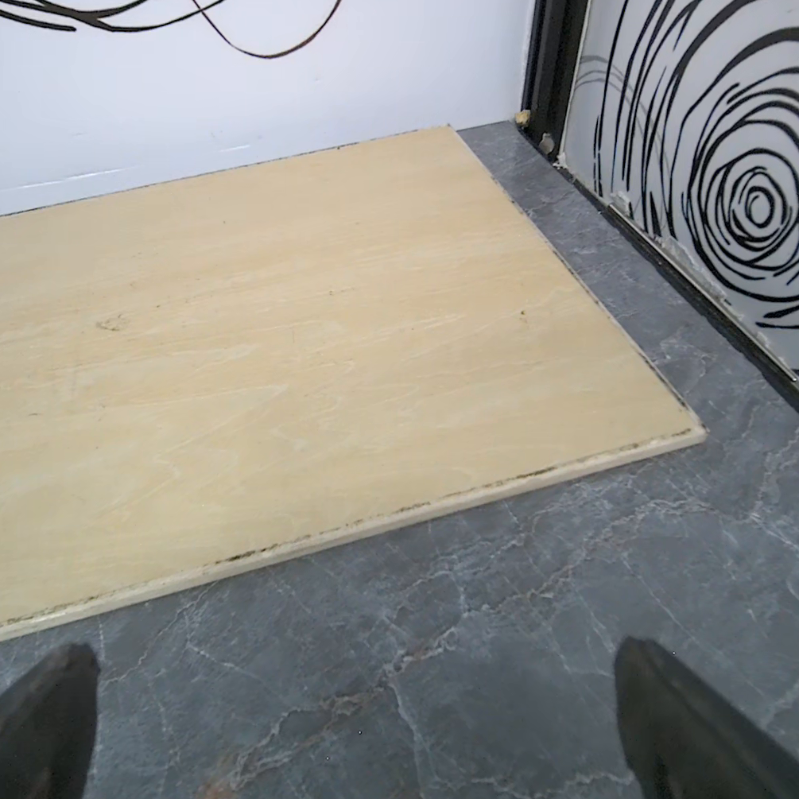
Question: left or right for the plywood board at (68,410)
Use a full sentence.
Answer: Measured against the claw, the plywood board lies left.

Question: Along the approach vector, what's the offset from the TCP to the plywood board? Use a full sentence.
Answer: The fingertips would draw level with the plywood board after a forward move of 15.6 cm.

